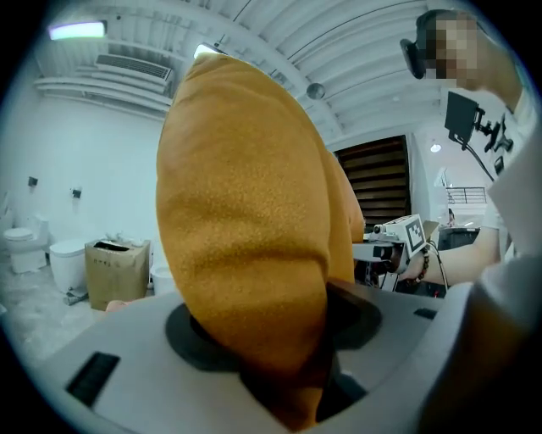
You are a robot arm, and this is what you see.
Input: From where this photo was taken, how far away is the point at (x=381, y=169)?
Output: 1925 millimetres.
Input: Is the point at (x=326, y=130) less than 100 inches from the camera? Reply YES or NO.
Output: YES.
